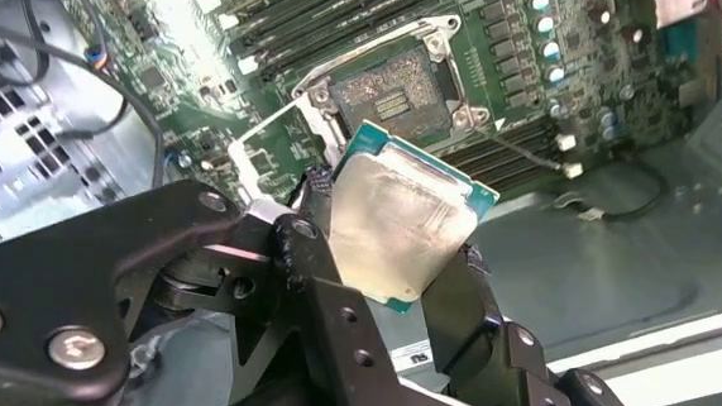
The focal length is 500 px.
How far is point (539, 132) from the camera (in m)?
0.302
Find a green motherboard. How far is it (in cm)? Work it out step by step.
Pixel: (459, 57)
Edge pixels: (124, 81), (698, 81)
Size in the image = 698 - 124 = 574 px
True size ≈ 32.0 cm
Distance from the camera = focal length * true size / size in the image = 500 * 32.0 / 574 = 27.9 cm
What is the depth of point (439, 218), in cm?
14.3
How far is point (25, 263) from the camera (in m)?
0.068
